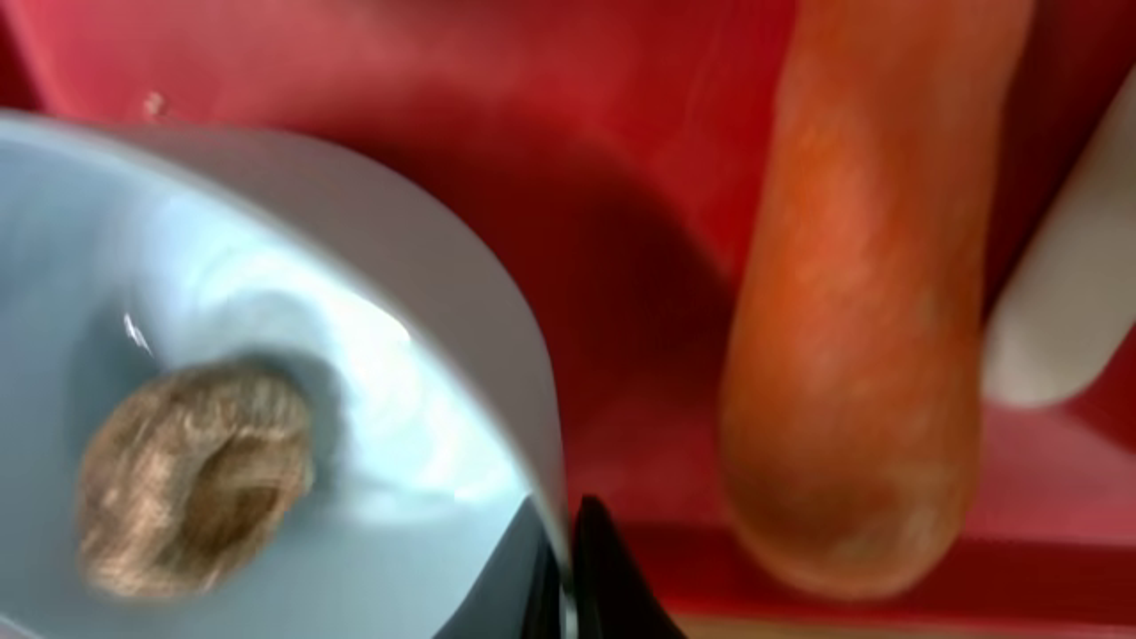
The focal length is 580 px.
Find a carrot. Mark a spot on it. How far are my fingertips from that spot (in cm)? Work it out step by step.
Where the fingertips would meet: pixel (563, 525), depth ≈ 9.5 cm
Carrot: pixel (849, 387), depth ≈ 7.5 cm
Ahead = object depth - fingertip depth = 7.5 - 9.5 = -2.0 cm
Right of the fingertips ≈ 3.7 cm
Down from the fingertips ≈ -2.5 cm
Straight-line distance = √(ahead² + right² + down²) = √((-2.0)² + 3.7² + (-2.5)²) = 4.9 cm
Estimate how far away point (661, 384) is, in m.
0.117
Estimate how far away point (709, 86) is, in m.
0.091
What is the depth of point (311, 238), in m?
0.075
